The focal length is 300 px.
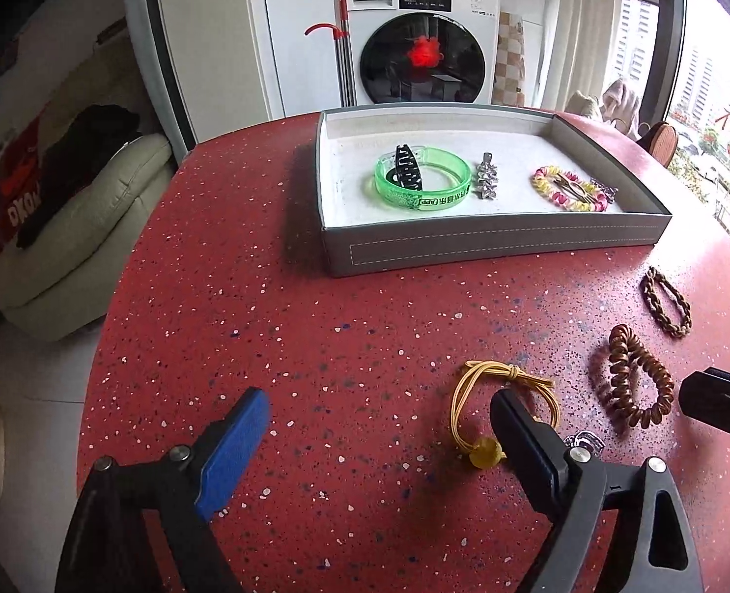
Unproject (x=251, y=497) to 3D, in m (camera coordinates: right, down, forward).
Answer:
(-0.051, 0.088, 0.106)

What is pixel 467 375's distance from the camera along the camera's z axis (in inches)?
4.83

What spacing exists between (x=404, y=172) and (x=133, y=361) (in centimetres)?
22.8

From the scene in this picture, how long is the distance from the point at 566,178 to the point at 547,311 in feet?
0.504

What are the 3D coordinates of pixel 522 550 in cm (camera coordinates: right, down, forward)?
(6.5, 10.5, 7.9)

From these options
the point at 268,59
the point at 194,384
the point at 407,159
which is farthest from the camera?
the point at 268,59

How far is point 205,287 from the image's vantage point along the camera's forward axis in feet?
0.605

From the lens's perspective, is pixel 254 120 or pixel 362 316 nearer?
pixel 362 316

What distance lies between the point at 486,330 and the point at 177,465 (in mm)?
146

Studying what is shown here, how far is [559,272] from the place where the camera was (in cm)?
16.7

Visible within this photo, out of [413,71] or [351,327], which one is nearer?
[351,327]

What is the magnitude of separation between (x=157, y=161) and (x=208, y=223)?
764 millimetres

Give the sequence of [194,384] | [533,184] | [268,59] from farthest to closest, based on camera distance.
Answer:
[268,59], [533,184], [194,384]

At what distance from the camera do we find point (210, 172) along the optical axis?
11.67 inches

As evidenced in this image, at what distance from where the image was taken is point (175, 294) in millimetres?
185

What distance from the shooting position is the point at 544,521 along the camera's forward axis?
3.38 inches

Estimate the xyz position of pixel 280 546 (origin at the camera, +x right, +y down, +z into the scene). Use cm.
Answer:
(-3.7, 10.4, 9.1)

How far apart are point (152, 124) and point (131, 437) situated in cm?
118.0

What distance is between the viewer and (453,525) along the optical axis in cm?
9.2

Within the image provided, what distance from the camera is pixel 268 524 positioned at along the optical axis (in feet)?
0.321

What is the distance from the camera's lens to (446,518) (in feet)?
0.312

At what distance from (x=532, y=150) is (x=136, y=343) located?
40.4 centimetres
